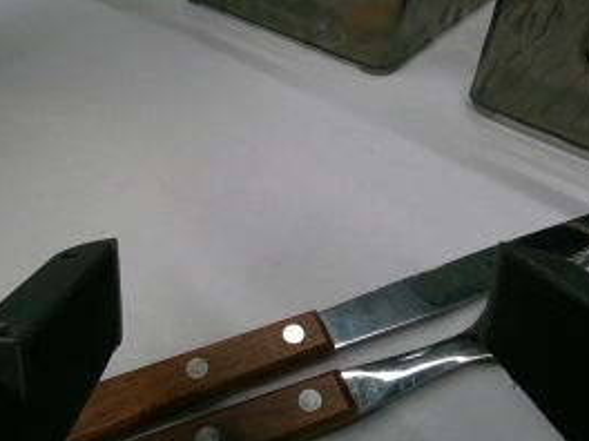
How much is the distance from the knife at [407, 301] to the spot at pixel [233, 268]? (in millimeters) Digits only.
55
What is the distance between the camera and the knife at [407, 301]? (in millimeters) Digits only.
145
Range to the spot at pixel [233, 268]? (in millimeters) Digits only.
158
Which is farther out, the fork at [454, 353] or the smooth white table at [7, 130]?
smooth white table
